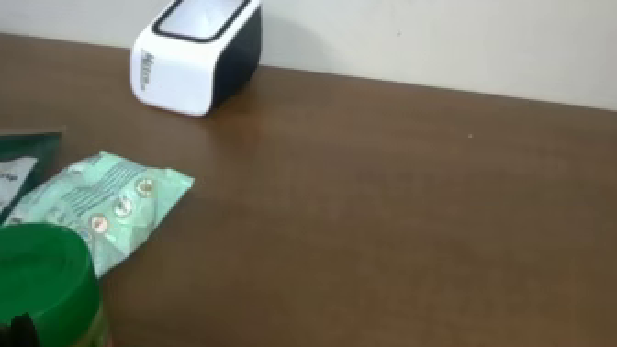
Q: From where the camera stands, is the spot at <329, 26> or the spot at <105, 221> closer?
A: The spot at <105, 221>.
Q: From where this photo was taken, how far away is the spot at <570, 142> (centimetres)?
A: Approx. 52.7 cm.
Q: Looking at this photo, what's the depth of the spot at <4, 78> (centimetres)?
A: Approx. 61.2 cm.
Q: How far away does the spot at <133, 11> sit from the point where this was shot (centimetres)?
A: Approx. 66.5 cm.
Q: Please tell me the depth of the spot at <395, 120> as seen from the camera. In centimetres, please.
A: Approx. 55.3 cm.
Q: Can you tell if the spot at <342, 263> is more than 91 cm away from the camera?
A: No.
